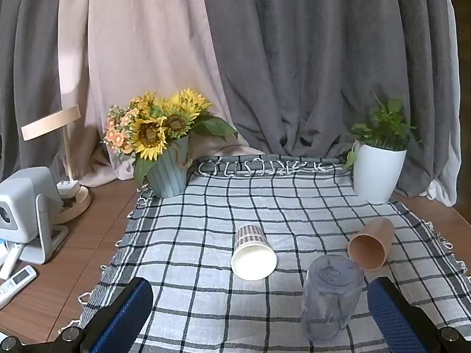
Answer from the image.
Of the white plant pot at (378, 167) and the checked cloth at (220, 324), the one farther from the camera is the white plant pot.
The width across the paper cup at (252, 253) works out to 70 millimetres.
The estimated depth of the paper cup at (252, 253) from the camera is 411 millimetres.
